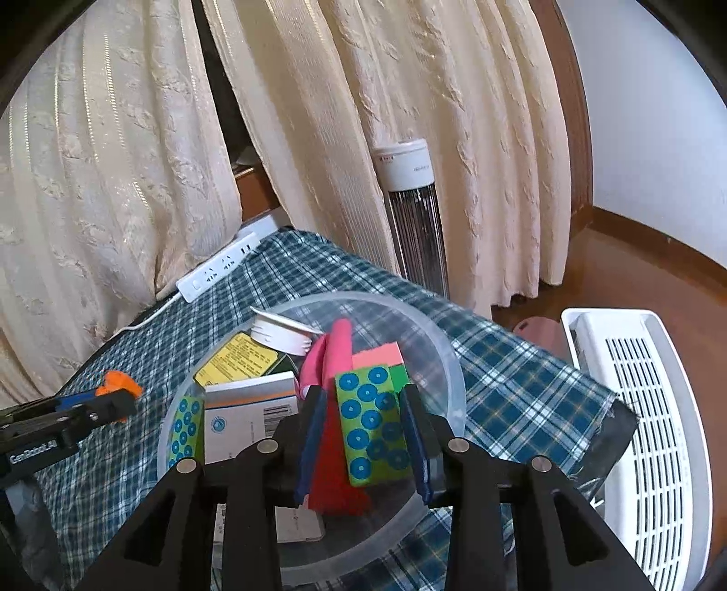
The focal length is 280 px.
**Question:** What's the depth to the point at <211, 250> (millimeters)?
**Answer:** Approx. 445 mm

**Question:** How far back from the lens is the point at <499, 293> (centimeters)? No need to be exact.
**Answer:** Approx. 111 cm

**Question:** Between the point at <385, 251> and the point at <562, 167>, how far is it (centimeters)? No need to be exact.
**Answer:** Approx. 95 cm

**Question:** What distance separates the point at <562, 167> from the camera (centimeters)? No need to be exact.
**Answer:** Approx. 82 cm

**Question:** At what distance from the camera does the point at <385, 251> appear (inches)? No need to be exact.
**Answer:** Approx. 23 in

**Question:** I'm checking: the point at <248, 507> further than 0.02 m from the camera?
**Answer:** Yes

